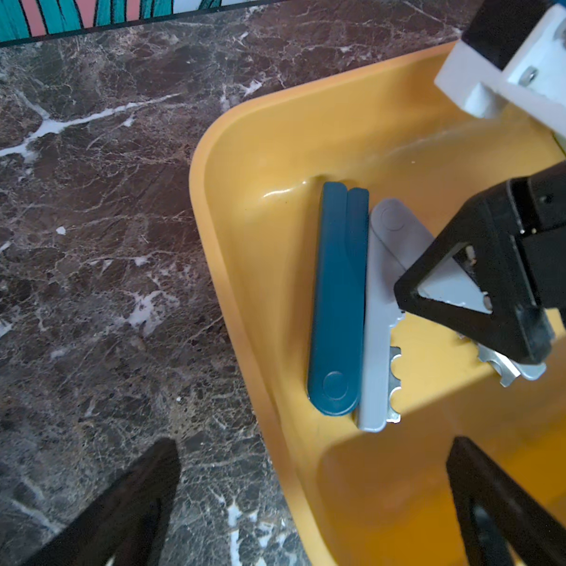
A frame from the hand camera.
Query: Give a pixel on the storage box, and its distance along the optical axis in mm.
Result: (259, 147), 202 mm
